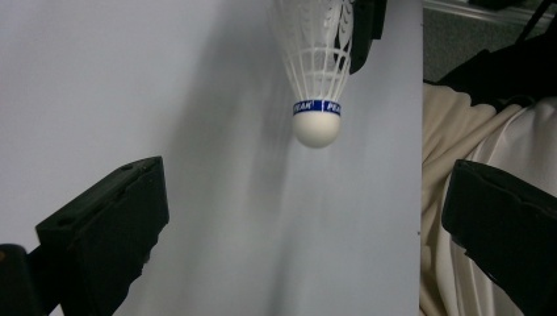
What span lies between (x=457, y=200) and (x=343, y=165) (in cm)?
14.3

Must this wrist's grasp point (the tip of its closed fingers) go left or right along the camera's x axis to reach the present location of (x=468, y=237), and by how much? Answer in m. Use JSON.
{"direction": "right", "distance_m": 0.044}

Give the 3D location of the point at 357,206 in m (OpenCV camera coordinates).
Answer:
(0.060, 0.036, 0.215)

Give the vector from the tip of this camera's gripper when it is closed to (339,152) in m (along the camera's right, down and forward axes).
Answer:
(0.039, -0.013, 0.116)

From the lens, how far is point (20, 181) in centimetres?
21.1

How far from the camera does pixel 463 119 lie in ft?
1.001

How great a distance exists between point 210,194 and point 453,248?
0.680 ft

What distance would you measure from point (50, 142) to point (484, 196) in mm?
277

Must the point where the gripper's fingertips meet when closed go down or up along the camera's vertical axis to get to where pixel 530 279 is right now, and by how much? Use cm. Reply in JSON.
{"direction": "down", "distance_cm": 2.0}

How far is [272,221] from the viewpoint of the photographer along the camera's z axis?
20.8 centimetres

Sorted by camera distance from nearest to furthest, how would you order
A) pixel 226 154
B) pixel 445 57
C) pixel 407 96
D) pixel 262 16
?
1. pixel 226 154
2. pixel 407 96
3. pixel 262 16
4. pixel 445 57

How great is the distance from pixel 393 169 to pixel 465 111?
15.3 centimetres

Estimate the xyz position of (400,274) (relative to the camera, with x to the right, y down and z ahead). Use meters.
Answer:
(0.085, 0.082, 0.200)

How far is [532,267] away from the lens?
0.208ft

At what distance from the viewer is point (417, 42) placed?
0.888 feet

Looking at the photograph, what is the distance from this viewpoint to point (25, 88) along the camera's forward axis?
0.238m

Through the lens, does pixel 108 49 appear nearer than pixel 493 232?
No

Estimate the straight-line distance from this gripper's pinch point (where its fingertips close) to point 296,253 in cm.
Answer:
10.6

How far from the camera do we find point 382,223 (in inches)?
8.32

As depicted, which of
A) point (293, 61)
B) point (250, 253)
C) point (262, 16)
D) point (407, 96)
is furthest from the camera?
point (262, 16)

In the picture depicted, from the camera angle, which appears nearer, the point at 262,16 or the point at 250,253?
the point at 250,253

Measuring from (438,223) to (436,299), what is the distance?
0.211 feet

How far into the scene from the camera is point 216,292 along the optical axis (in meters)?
0.190

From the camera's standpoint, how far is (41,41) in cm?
25.4

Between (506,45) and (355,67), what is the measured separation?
127.7 cm

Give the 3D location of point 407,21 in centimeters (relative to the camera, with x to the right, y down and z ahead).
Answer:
(12.7, -13.4, 27.9)
